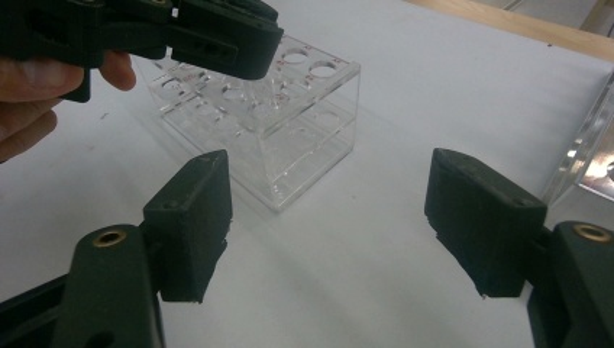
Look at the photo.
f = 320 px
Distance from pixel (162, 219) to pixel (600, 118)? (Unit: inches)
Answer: I'd say 10in.
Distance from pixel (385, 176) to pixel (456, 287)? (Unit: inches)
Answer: I'd say 3in.
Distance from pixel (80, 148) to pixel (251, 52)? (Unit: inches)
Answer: I'd say 8in.
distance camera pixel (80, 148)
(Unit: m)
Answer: Roughly 0.26m from the viewpoint.
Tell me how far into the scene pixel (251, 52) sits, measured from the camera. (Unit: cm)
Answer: About 13cm from the camera.
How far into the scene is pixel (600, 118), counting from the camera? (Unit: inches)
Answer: Pixel (600, 118) sits about 7in away.
